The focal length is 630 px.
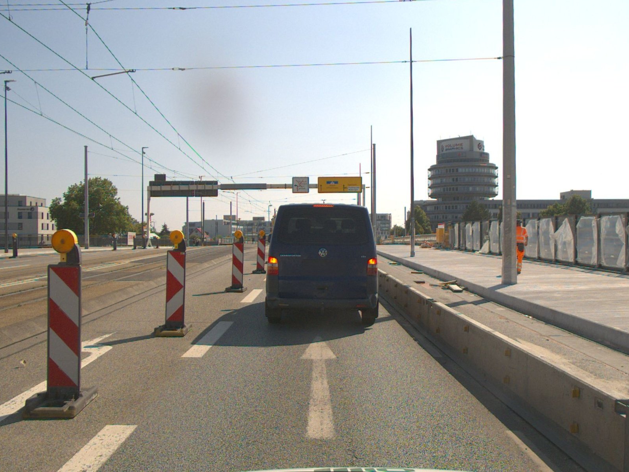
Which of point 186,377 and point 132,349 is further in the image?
point 132,349

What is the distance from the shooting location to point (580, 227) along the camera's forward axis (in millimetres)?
23478

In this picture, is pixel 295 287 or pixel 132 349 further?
pixel 295 287

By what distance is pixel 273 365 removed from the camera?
7.35 meters

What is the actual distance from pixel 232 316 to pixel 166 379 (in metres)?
4.95

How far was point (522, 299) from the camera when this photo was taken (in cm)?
1361

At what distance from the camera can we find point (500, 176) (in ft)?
56.2

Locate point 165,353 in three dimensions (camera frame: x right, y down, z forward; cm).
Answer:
(-188, 141, 807)

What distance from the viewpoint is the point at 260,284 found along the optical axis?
727 inches

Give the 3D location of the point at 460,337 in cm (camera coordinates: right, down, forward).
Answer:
(183, 121, 790)

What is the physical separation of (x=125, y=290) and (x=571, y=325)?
9454 mm

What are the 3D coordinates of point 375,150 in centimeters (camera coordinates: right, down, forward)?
(600, -810, 6269)

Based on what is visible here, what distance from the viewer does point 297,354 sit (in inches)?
317

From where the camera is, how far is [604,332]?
9830 mm

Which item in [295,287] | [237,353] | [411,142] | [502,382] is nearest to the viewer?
[502,382]

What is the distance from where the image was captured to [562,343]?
9.03m

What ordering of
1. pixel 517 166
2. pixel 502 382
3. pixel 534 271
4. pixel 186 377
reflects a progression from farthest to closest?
pixel 534 271, pixel 517 166, pixel 186 377, pixel 502 382

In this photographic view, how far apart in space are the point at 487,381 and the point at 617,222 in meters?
15.9

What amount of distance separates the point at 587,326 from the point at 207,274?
47.7 feet

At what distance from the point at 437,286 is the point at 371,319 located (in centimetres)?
914

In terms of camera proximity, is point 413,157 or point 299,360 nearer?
point 299,360

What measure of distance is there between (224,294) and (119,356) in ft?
25.5

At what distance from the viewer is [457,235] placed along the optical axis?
47.1 meters
